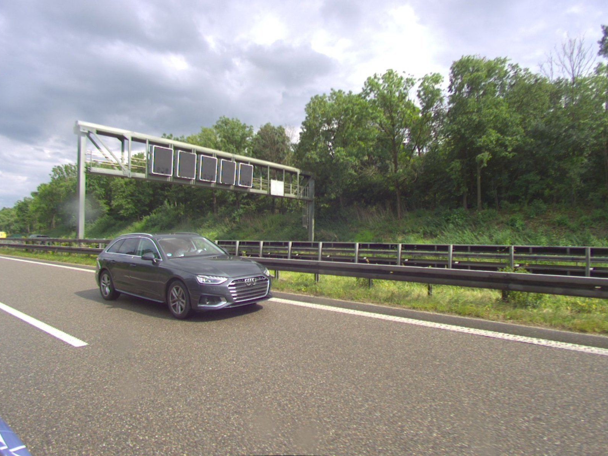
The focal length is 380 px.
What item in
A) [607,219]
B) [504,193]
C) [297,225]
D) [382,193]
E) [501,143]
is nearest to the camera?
[607,219]

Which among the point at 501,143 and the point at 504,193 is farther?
the point at 504,193

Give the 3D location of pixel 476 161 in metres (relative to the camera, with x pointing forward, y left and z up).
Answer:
(31.35, -13.92, 5.22)

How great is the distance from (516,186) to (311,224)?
62.6 ft

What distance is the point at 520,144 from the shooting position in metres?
31.6

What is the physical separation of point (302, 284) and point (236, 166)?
2274cm

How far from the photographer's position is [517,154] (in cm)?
3129

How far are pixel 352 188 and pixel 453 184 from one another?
40.3 ft

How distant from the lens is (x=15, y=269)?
15.6m

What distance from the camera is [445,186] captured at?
36258 mm

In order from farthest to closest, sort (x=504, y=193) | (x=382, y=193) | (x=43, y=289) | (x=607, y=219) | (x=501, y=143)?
(x=382, y=193) → (x=504, y=193) → (x=501, y=143) → (x=607, y=219) → (x=43, y=289)

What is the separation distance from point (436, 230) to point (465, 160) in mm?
7908

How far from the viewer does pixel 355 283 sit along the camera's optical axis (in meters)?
9.01

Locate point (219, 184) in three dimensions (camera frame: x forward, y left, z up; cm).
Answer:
(2925, 656, 325)

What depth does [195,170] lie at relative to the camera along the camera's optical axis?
27022mm

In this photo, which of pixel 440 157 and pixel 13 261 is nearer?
pixel 13 261

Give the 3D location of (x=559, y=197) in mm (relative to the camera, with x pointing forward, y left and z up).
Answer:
(32213, -21046, 2479)

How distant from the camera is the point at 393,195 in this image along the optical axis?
138 feet

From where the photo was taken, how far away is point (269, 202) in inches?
1977

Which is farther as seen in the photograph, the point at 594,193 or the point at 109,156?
the point at 594,193

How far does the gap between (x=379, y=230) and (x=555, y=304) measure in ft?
104

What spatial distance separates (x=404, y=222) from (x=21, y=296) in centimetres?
3380

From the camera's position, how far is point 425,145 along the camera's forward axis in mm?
39600
